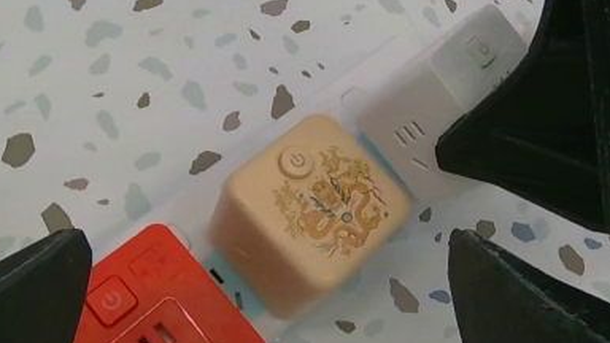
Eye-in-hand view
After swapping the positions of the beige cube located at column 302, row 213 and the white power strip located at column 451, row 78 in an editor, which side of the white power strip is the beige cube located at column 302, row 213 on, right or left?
right
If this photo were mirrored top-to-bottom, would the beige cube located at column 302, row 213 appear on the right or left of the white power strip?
left
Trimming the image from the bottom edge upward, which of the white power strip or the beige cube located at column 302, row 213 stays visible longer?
the white power strip
